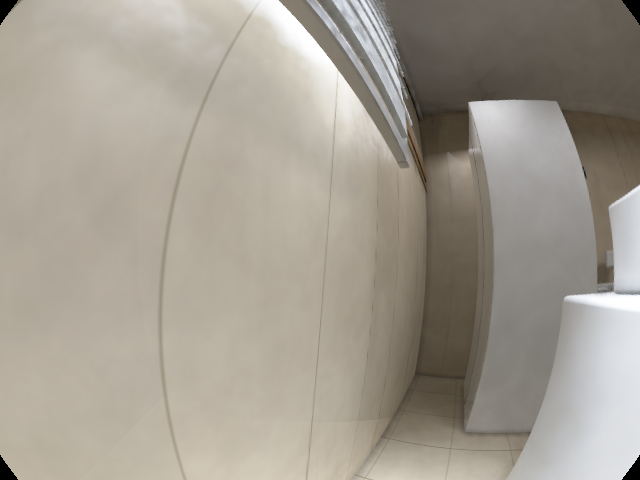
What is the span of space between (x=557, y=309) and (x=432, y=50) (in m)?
2.027

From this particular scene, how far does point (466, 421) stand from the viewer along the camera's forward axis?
859 millimetres

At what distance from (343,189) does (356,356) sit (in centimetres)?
44.0

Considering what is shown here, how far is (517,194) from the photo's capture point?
3.049 ft

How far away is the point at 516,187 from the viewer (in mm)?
935

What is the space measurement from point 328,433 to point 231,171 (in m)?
0.619

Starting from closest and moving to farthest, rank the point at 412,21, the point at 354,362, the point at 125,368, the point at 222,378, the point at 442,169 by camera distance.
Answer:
the point at 125,368, the point at 222,378, the point at 354,362, the point at 412,21, the point at 442,169

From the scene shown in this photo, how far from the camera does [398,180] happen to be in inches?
39.97

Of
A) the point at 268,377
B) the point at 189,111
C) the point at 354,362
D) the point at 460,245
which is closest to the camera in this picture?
the point at 189,111

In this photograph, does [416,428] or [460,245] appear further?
[460,245]

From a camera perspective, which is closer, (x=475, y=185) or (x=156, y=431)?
(x=156, y=431)

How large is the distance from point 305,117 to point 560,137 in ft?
5.206

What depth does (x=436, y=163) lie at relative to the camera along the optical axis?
203.7cm

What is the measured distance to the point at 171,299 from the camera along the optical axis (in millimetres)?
193

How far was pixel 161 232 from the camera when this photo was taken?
0.187 metres

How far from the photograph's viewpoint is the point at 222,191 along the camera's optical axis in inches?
9.83

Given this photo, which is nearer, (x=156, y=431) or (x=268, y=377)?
(x=156, y=431)

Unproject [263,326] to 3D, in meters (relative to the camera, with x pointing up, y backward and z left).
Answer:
(-0.120, -0.300, 0.078)

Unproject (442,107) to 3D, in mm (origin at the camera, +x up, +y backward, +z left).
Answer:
(1421, -1970, -1314)

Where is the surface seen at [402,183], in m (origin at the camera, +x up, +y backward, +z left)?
(0.283, -1.093, -0.414)

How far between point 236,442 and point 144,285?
259mm

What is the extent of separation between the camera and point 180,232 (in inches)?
8.07

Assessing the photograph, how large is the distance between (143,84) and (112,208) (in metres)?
0.130
